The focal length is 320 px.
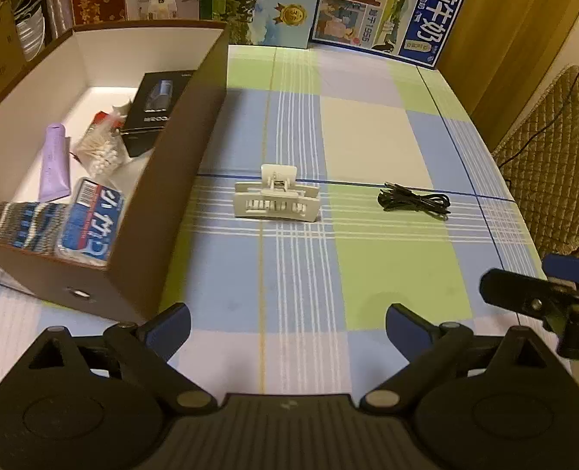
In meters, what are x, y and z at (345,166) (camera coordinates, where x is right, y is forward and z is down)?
(0.068, 0.383, -0.084)

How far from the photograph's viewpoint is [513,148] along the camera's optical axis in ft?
2.529

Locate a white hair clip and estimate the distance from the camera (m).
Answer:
[275, 198], 0.299 m

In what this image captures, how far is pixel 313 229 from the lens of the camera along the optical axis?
1.081ft

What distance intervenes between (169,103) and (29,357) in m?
0.338

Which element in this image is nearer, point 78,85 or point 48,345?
point 48,345

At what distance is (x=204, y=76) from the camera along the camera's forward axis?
281mm

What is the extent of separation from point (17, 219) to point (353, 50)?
631 mm

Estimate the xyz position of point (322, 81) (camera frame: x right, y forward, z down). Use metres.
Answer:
(0.054, 0.479, -0.250)

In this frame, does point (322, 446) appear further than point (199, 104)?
No

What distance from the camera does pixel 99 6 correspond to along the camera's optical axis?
388 mm

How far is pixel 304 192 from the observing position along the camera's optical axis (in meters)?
0.318

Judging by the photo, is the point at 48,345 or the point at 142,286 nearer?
the point at 48,345

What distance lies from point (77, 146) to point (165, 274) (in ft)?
0.630

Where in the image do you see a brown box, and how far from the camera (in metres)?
[176, 196], 0.278 metres

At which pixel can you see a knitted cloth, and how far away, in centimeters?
[23, 224], 24.9 centimeters

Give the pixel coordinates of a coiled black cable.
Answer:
(416,203)

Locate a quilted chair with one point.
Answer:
(573, 162)

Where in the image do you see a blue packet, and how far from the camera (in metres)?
(92,226), 0.245 metres

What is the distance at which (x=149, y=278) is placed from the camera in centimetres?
22.5

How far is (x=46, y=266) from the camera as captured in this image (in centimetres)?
15.5

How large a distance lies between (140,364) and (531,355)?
4.23 inches

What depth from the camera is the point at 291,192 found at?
299mm
